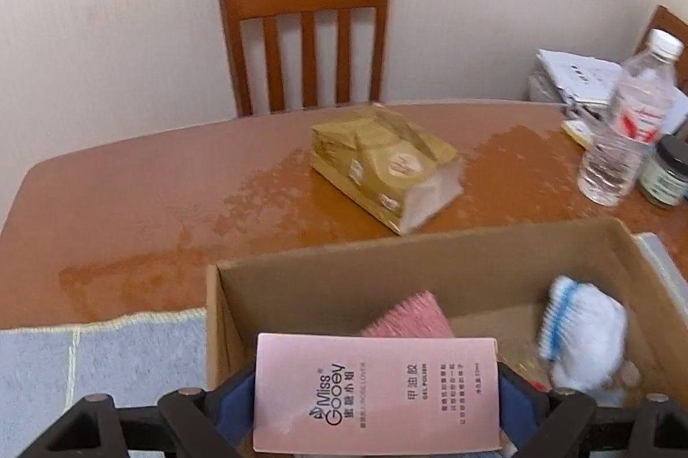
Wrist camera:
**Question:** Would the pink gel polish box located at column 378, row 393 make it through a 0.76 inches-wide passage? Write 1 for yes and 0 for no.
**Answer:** 0

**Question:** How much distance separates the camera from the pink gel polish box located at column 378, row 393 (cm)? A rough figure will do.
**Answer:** It's 12 centimetres away.

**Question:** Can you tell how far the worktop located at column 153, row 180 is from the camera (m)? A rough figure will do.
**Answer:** It's 0.42 metres away.

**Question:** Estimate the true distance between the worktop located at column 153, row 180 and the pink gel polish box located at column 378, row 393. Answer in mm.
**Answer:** Best guess: 414 millimetres.

